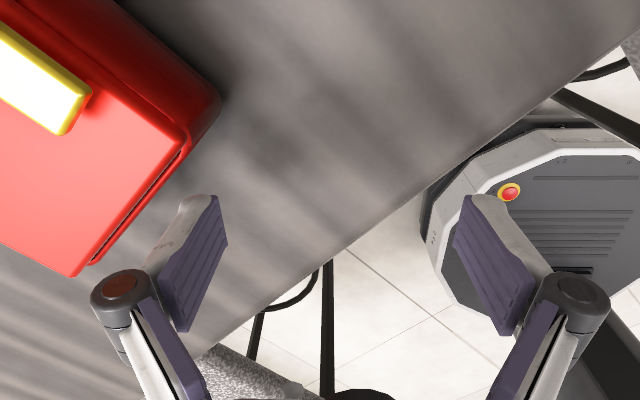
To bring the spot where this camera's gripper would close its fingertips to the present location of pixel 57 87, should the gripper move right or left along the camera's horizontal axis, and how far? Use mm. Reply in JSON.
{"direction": "left", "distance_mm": 75}

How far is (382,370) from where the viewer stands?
1.594 meters

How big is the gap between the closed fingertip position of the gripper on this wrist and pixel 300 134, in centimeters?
5.0

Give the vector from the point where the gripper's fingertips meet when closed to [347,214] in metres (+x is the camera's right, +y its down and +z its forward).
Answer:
(0.007, -0.001, 0.050)

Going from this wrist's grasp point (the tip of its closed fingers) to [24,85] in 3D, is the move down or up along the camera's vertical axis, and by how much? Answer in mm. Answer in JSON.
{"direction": "up", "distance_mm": 38}

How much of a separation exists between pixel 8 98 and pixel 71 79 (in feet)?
0.059

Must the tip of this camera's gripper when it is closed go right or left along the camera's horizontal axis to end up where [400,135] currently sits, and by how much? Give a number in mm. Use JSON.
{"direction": "right", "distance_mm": 30}

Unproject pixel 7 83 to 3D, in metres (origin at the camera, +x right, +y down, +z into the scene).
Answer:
(-0.080, -0.030, 0.089)

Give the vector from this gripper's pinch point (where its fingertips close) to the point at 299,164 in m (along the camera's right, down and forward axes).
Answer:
(-0.018, -0.026, 0.035)

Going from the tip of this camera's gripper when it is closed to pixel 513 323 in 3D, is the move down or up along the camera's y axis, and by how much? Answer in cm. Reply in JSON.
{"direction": "down", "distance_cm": 2.8}

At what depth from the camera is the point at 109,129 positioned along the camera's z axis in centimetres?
10.8

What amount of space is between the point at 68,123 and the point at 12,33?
23 mm

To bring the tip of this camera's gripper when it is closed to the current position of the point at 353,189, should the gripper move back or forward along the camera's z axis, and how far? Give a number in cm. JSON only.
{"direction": "forward", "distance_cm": 4.2}

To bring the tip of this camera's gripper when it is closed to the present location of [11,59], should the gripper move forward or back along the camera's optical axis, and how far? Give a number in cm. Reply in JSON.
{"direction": "back", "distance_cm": 5.0}

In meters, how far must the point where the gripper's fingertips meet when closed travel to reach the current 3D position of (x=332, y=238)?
0.061

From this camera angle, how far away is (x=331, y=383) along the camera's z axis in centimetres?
66.5

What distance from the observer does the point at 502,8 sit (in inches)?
5.20

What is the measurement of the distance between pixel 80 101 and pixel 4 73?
0.018 metres

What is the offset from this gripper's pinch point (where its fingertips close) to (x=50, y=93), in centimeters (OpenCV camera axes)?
(-7.8, -3.6, -4.6)

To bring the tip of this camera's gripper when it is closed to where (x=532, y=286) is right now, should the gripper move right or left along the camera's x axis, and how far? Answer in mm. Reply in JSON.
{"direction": "right", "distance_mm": 49}
